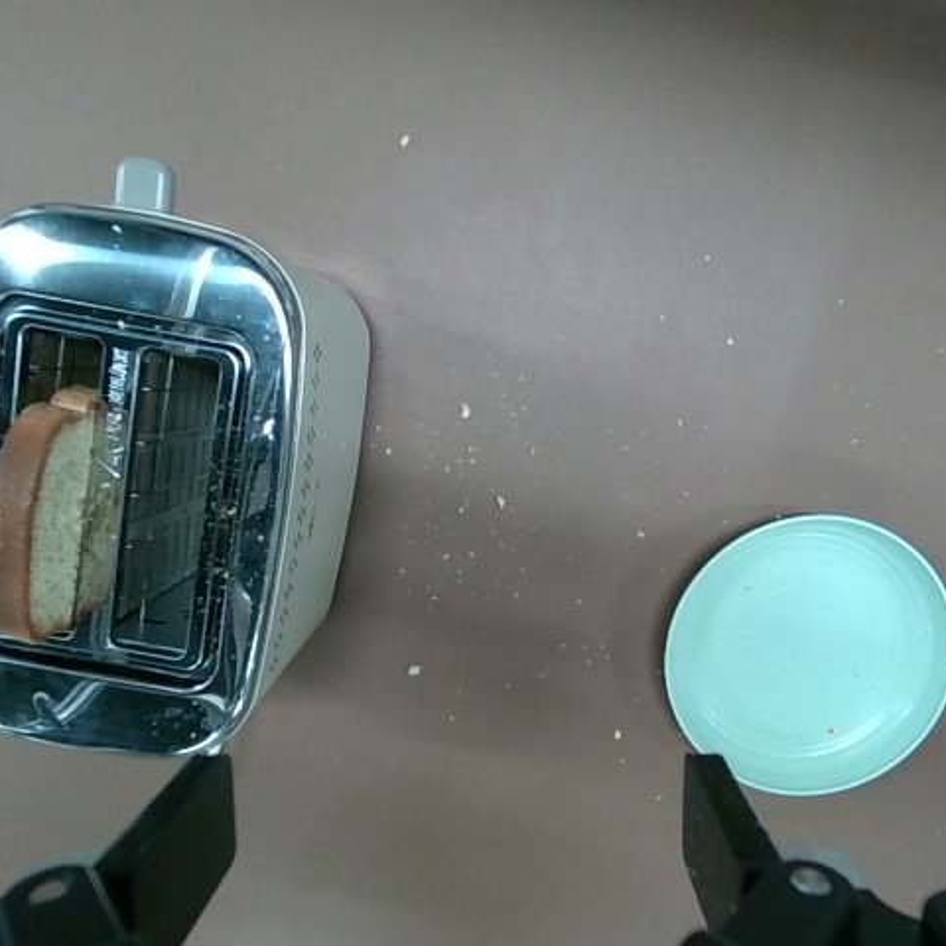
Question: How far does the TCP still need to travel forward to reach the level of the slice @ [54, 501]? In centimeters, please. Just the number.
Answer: 14.6

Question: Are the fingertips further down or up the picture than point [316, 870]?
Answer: up

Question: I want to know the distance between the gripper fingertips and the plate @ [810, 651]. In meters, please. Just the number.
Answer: 0.431

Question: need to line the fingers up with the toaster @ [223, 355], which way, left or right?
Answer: left

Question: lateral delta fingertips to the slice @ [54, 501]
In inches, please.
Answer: 6.8 left

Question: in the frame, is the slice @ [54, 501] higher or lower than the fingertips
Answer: higher

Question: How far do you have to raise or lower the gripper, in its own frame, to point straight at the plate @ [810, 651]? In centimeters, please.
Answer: 8.8 down

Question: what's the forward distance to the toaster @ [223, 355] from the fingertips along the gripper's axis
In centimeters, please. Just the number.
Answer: 17.3

